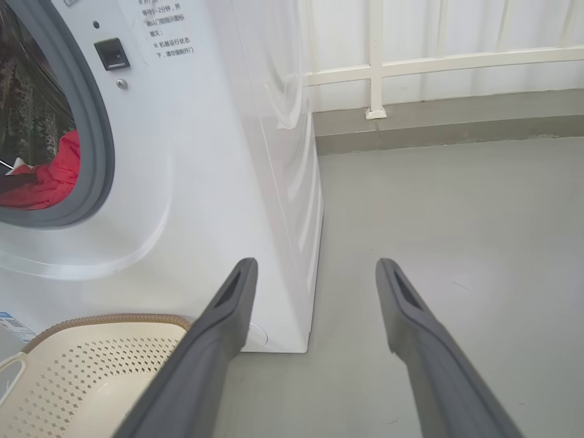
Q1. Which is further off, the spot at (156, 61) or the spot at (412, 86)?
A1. the spot at (412, 86)

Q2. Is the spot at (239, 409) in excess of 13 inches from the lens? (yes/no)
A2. yes

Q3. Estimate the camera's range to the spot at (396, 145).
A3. about 38.8 inches

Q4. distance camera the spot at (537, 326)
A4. about 17.1 inches

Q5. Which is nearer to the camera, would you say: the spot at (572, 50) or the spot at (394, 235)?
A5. the spot at (394, 235)

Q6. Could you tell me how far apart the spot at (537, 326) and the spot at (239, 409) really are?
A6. about 18.8 inches

